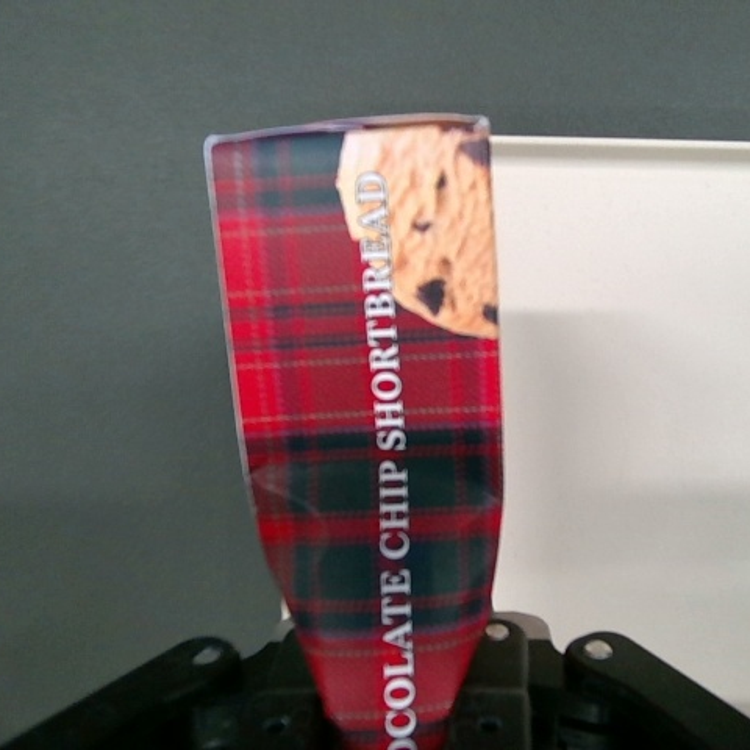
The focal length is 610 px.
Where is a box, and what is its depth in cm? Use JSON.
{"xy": [371, 439], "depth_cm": 8.0}
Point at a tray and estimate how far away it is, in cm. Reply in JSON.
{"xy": [721, 422], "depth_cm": 27.8}
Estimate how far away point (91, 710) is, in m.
0.095
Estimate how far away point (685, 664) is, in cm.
28.6
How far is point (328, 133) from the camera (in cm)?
7.6
